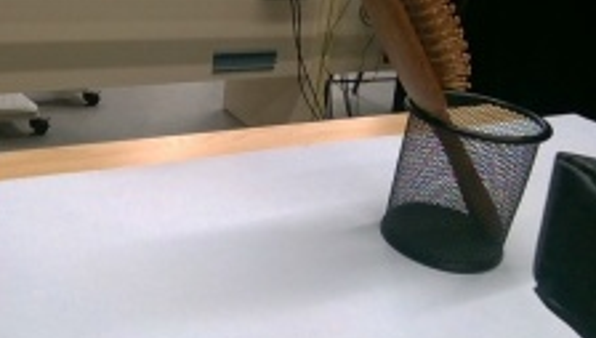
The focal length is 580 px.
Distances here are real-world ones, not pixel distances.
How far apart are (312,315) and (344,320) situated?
0.02 m

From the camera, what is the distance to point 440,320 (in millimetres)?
354

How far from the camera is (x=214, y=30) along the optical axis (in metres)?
1.60

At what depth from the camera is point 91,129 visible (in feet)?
6.49

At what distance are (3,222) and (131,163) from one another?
161 mm

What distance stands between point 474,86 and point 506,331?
1413 mm

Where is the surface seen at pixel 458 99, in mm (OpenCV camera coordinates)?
(111, -49, 431)

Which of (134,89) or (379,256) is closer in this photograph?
(379,256)

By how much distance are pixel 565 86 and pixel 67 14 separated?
130.2 cm

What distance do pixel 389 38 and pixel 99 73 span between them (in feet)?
4.24

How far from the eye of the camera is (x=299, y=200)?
1.507ft

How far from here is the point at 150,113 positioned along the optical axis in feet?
7.21

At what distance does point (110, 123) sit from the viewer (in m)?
2.05

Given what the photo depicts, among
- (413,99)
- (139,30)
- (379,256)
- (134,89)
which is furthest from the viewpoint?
(134,89)

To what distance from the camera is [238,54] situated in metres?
1.68

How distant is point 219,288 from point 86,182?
0.16 m

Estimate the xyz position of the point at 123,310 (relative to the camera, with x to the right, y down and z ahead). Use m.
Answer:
(-0.096, 0.078, 0.310)

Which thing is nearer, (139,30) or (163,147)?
(163,147)

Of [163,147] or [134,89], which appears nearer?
[163,147]

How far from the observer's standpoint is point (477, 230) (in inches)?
15.52

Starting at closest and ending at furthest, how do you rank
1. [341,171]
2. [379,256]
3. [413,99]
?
[413,99] < [379,256] < [341,171]

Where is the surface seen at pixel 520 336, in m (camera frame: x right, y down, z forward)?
(0.122, 0.094, 0.354)

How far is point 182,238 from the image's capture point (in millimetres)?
385
